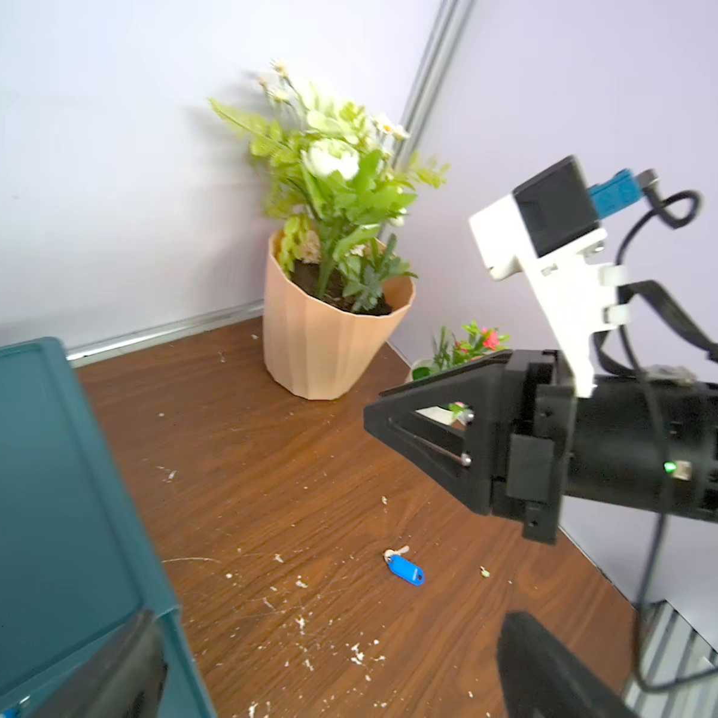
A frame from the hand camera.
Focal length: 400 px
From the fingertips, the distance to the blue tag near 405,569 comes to 44 centimetres.
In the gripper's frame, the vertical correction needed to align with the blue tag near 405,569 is 32 centimetres down.
